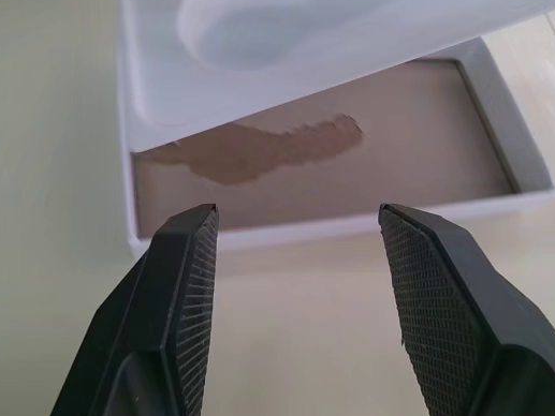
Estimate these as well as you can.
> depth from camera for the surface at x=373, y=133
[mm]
212 mm
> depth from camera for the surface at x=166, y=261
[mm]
70 mm
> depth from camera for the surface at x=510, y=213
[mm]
211 mm
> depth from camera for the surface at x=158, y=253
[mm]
71 mm
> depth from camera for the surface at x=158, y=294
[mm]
65 mm
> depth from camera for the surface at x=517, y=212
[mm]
212 mm
